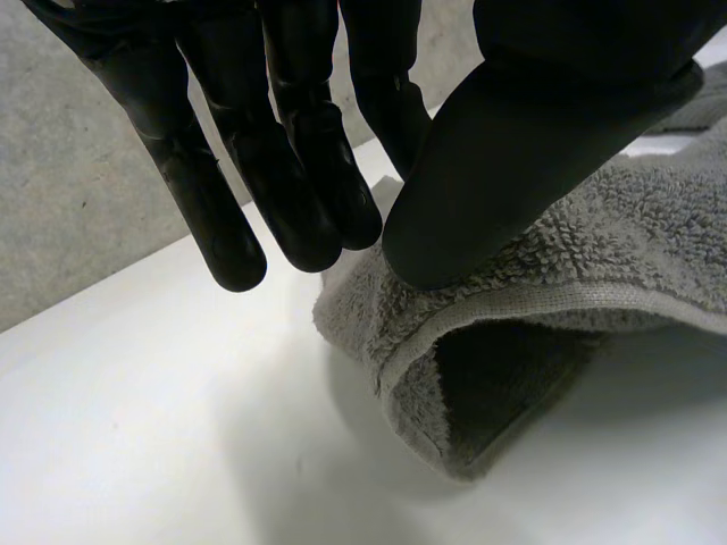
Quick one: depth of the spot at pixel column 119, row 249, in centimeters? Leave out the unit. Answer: 62.2
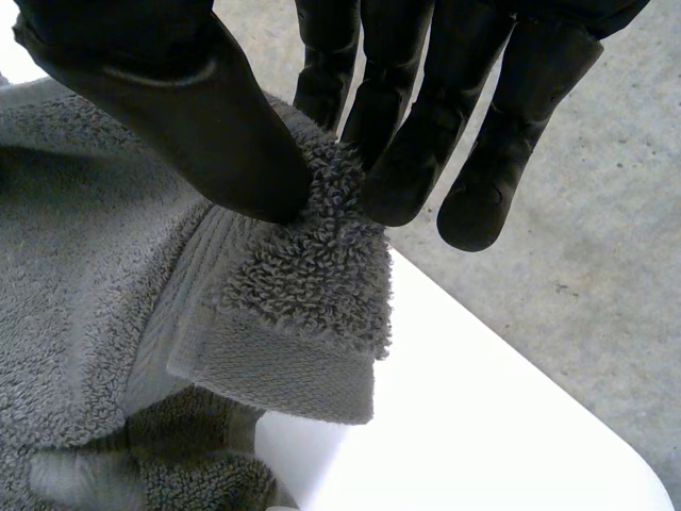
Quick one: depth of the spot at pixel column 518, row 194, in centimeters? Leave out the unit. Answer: 54.5
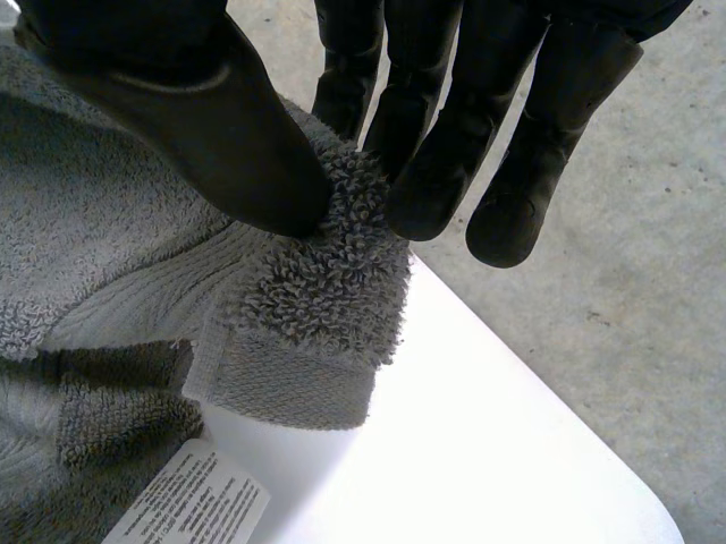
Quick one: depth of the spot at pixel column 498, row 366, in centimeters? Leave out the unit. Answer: 53.7
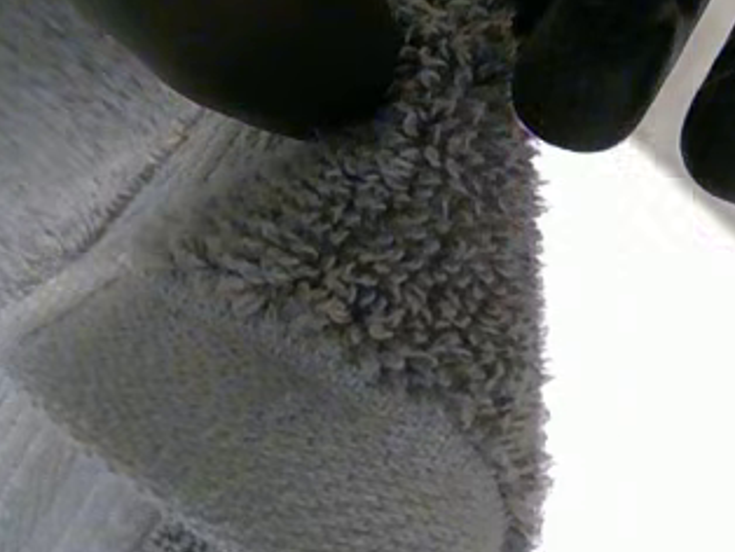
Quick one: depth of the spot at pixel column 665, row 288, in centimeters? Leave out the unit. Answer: 62.2
